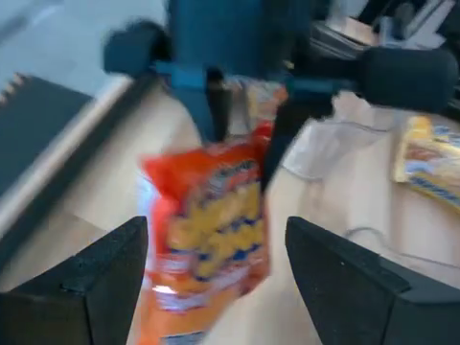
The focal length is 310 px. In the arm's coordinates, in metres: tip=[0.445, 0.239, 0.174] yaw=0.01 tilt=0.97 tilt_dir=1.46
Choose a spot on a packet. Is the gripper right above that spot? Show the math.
Packet: at (211, 230)
Going straight down, the gripper lands at: (187, 283)
Gap right in the image ~ 0.010 m
Gap up in the image ~ 0.023 m
Image right, in the arm's axes = (cos(yaw), sin(yaw)) = (cos(0.01), sin(0.01)) = (1.000, 0.010)
Image up, in the arm's axes = (-sin(yaw), cos(yaw)) = (-0.010, 1.000)
Move = gap right * image right + gap up * image up = 0.010 * (1.000, 0.010) + 0.023 * (-0.010, 1.000) = (0.010, 0.023) m
Target = tip + move = (0.445, 0.239) + (0.010, 0.023) = (0.455, 0.262) m
Length of the move = sqrt(0.010**2 + 0.023**2) = 0.025 m
Lined up (within 0.02 m)? 0.025 >= 0.02, so no
